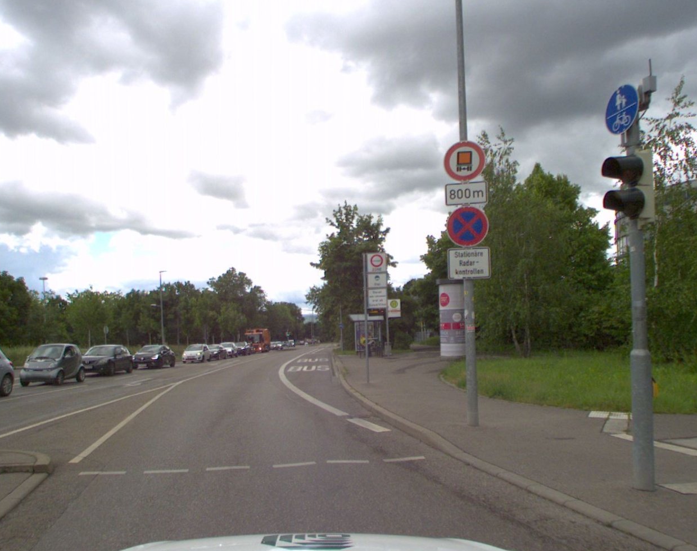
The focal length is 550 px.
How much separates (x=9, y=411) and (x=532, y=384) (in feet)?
38.4

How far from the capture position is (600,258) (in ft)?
112

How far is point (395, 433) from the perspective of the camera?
8308mm

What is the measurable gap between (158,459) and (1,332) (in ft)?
146

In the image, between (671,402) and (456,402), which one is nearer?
(671,402)

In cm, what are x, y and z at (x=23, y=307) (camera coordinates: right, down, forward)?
(-2941, 283, 4638)

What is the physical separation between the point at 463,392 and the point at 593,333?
21.3 metres

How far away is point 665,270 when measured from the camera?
17.2m

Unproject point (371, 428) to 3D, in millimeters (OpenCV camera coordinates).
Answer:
(333, 2464, 8719)

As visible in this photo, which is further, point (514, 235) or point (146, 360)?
point (146, 360)

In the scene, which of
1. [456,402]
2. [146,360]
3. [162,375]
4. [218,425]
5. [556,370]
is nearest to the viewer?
[218,425]

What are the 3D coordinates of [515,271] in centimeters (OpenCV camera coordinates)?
(662, -9, 2303)

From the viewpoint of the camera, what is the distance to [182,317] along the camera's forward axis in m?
52.2

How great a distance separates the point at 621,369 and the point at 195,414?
10926mm

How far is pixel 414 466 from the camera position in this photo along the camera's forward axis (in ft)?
20.8

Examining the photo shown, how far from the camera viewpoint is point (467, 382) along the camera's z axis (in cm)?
1513

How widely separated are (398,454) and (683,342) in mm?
13167

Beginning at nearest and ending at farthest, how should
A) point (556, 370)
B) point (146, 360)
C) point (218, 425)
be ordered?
point (218, 425)
point (556, 370)
point (146, 360)

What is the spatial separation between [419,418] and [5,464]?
6052 millimetres

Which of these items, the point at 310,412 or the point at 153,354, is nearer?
the point at 310,412

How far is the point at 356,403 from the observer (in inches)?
484

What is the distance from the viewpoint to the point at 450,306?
27.8 meters

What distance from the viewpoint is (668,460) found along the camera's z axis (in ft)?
21.1
